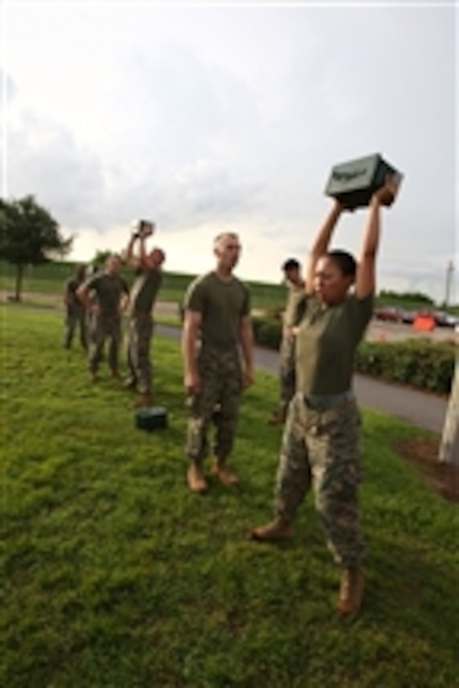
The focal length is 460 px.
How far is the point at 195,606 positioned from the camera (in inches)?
112

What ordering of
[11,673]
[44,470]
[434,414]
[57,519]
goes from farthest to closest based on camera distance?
1. [434,414]
2. [44,470]
3. [57,519]
4. [11,673]

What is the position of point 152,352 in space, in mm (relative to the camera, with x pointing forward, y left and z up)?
(12273, 2038, -233)

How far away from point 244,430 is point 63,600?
3.65 m

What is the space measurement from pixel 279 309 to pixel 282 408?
16.1 meters

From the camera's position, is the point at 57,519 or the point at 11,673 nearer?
the point at 11,673

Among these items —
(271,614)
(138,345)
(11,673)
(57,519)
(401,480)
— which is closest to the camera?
(11,673)

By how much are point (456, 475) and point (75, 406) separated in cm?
506

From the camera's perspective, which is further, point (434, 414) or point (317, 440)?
point (434, 414)

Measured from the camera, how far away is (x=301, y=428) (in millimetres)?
2930

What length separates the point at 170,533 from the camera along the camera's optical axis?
353 centimetres

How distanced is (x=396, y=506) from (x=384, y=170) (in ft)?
10.7

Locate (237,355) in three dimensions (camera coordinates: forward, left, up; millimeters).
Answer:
(4145, -75, -101)

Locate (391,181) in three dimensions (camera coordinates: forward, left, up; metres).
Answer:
(2.47, -0.86, 0.86)

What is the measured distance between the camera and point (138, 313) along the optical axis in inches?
268

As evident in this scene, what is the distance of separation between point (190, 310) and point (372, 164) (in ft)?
6.26

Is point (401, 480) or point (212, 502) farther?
point (401, 480)

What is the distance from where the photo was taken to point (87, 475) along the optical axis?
14.3ft

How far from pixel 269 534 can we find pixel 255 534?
0.11 metres

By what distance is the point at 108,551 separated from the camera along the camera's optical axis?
326cm

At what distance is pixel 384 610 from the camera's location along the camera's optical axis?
9.72ft

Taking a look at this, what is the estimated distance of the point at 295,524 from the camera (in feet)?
12.6

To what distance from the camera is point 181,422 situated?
20.5 ft
